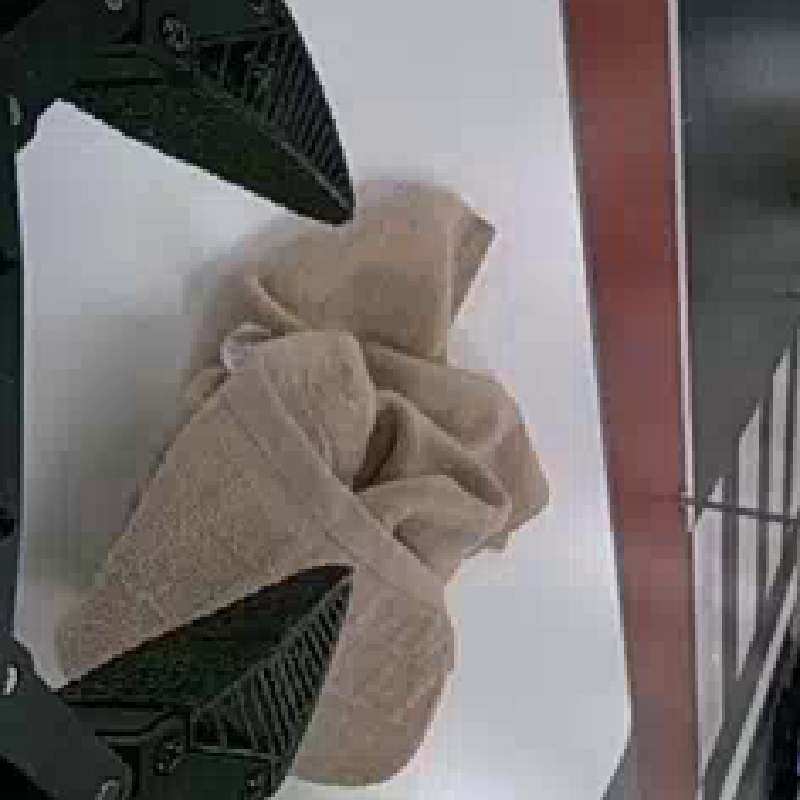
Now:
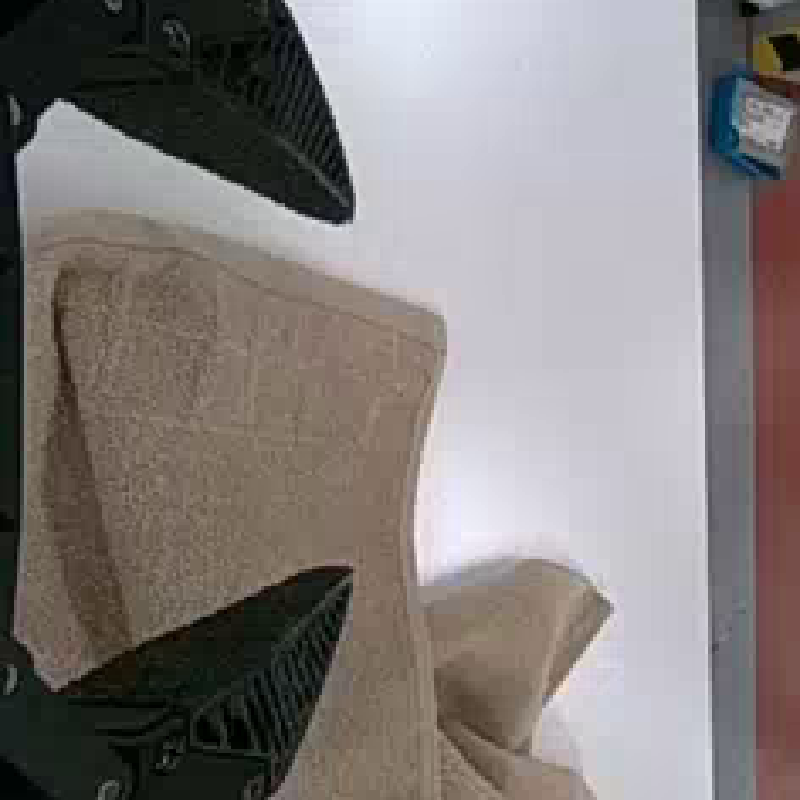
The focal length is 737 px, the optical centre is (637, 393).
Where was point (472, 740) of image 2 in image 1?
[386, 331]
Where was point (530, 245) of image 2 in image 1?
out of view
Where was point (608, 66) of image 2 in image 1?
out of view
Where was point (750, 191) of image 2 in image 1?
out of view
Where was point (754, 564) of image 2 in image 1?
[597, 338]
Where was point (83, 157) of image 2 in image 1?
out of view
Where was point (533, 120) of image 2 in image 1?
out of view
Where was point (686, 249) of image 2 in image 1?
out of view
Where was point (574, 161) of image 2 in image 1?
out of view
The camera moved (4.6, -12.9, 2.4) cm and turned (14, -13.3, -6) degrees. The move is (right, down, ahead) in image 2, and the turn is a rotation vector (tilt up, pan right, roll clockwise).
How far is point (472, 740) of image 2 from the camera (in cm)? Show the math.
Match in image 1: (386, 331)
Lens distortion: small
With the camera's turn undone = (386, 331) rotated by (-14, 13.3, 6) degrees = (564, 495)
Shift in y = 495 − 740 = -245 px
Pixels from centre = 495 − 393 = 102 px
Depth = (focal length × move down − pixels from centre × move ahead) ÷ shift = (737 × (-12.9) − 102 × 2.4) ÷ (-245) = (-9507.3 − 244.8) ÷ (-245) = -9752.1 ÷ (-245) = 39.8 cm
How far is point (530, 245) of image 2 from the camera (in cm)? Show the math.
Match in image 1: out of view, so can't triangulate
Estimated depth ≈ 41.3 cm
